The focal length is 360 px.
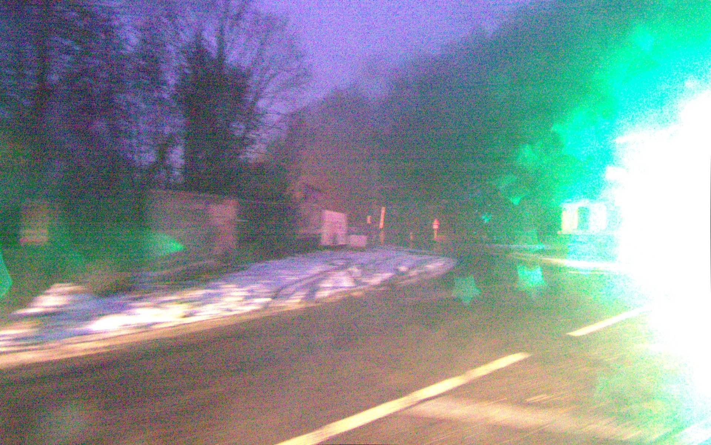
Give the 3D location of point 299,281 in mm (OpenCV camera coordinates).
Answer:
(-1317, 1202, 8155)

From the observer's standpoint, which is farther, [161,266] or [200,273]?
[200,273]

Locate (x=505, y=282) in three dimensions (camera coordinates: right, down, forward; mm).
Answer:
(4001, 1495, 9895)

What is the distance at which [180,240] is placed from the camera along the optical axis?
755cm

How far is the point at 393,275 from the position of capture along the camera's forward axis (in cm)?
987

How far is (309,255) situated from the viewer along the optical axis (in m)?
12.9

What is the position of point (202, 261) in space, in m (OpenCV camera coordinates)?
(-3.60, 0.79, 8.39)

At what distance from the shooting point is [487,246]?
29.8 metres

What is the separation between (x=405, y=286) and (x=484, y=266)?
5.93 metres

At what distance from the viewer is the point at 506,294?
807 cm

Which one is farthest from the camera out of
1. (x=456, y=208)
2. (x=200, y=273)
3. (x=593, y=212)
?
(x=456, y=208)

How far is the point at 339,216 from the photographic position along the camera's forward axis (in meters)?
19.3

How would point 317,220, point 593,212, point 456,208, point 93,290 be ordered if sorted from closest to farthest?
point 93,290, point 317,220, point 593,212, point 456,208

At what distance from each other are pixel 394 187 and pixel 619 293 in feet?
166

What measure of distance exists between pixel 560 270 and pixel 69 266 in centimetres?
1417

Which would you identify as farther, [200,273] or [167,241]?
[200,273]

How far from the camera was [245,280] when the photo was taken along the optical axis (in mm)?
7639

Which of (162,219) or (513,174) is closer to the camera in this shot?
(162,219)

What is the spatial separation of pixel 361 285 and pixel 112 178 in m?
8.09

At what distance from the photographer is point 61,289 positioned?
6951mm

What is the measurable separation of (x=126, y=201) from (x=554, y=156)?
4686 centimetres

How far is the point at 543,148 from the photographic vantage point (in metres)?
48.8

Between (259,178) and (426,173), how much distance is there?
34.5m
